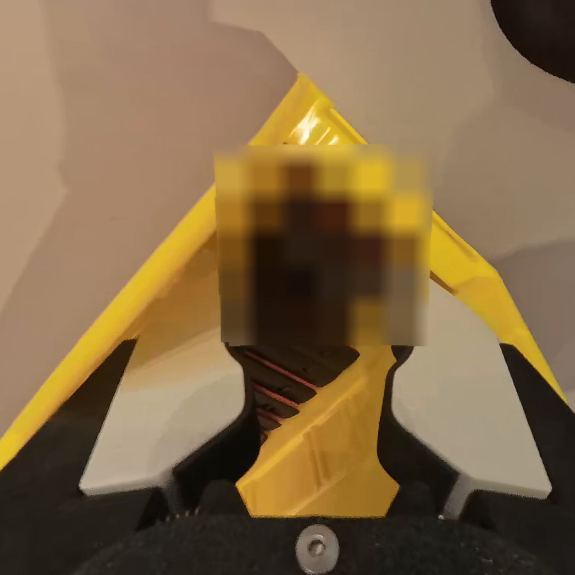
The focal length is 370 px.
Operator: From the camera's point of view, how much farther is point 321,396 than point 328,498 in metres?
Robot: The additional distance from the camera to point 321,396, beyond point 328,498, is 0.034m.
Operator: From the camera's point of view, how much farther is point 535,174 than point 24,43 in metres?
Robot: The additional distance from the camera to point 535,174, beyond point 24,43, is 0.033m.
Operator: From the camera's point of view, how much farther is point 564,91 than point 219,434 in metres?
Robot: The additional distance from the camera to point 564,91, beyond point 219,434, is 0.078m.
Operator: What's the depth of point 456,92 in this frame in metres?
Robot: Relative to the camera, point 456,92 sits at a depth of 0.145m.
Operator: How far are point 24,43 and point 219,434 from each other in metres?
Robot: A string stretched from point 24,43 to point 219,434 would measure 0.142m.
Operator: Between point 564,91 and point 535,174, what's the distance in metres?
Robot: Point 535,174 lies at a distance from point 564,91 of about 0.034m.
